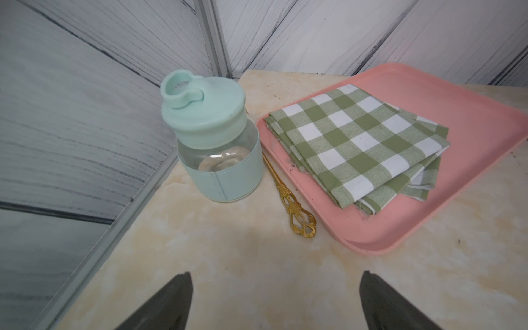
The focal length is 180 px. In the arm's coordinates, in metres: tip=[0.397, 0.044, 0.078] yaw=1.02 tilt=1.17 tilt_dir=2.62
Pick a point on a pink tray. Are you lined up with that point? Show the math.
Pink tray: pixel (488, 126)
Going straight down, the gripper lands at: (275, 301)
Gap right in the picture ~ 0.278 m
Gap up in the picture ~ 0.178 m
Picture right, in the arm's axes = (cos(yaw), sin(yaw)) = (cos(1.02), sin(1.02)) = (0.523, 0.852)
Picture up, in the arm's axes = (-sin(yaw), cos(yaw)) = (-0.852, 0.523)
Move = gap right * picture right + gap up * picture up = 0.278 * (0.523, 0.852) + 0.178 * (-0.852, 0.523) = (-0.006, 0.330) m
New position = tip + move = (0.397, 0.044) + (-0.006, 0.330) = (0.391, 0.374) m
Length of the move = sqrt((-0.006)**2 + 0.330**2) = 0.330 m
Lined up (within 0.02 m)? 0.330 >= 0.02, so no
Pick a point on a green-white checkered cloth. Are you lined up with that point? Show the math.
Green-white checkered cloth: pixel (356, 141)
Going straight down, the gripper lands at: (275, 301)
Gap right in the picture ~ 0.101 m
Gap up in the picture ~ 0.151 m
Picture right, in the arm's axes = (cos(yaw), sin(yaw)) = (cos(1.02), sin(1.02)) = (0.523, 0.852)
Picture up, in the arm's axes = (-sin(yaw), cos(yaw)) = (-0.852, 0.523)
Move = gap right * picture right + gap up * picture up = 0.101 * (0.523, 0.852) + 0.151 * (-0.852, 0.523) = (-0.076, 0.165) m
New position = tip + move = (0.397, 0.044) + (-0.076, 0.165) = (0.321, 0.209) m
Length of the move = sqrt((-0.076)**2 + 0.165**2) = 0.182 m
Lined up (within 0.02 m)? 0.182 >= 0.02, so no
